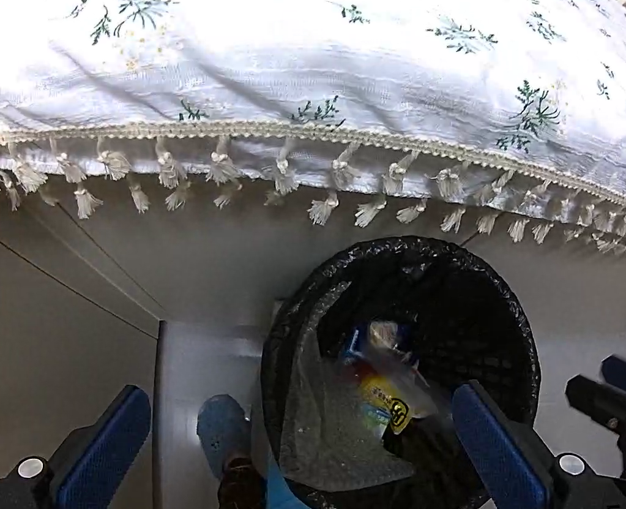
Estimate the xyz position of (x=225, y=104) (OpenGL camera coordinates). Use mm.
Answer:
(-36, 64, -149)

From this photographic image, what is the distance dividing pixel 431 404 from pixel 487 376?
0.331ft

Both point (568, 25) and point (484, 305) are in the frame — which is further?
point (484, 305)

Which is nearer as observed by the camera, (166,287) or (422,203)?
(422,203)

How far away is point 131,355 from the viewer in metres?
0.606

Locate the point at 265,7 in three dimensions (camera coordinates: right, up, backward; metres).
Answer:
(-0.020, 0.113, -0.143)

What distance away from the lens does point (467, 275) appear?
0.358 metres

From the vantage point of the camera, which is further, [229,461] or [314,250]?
[229,461]

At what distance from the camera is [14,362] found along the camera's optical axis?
0.853ft

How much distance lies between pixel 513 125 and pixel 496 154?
0.067 feet

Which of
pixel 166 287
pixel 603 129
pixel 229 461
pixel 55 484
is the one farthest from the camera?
pixel 229 461

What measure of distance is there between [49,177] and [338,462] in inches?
13.12

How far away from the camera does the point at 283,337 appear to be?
306 mm

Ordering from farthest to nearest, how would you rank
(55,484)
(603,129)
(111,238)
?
(111,238) > (603,129) > (55,484)

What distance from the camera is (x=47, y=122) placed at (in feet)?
0.449

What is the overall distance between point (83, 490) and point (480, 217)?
275 mm

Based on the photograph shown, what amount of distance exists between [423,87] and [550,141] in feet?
0.259

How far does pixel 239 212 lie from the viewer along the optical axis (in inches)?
11.90

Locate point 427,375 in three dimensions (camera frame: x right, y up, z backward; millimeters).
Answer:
(163, -167, -494)

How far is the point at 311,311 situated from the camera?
1.056 ft

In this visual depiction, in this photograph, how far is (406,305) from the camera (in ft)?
1.466

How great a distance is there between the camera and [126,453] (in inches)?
3.28

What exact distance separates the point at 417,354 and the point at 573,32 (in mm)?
439
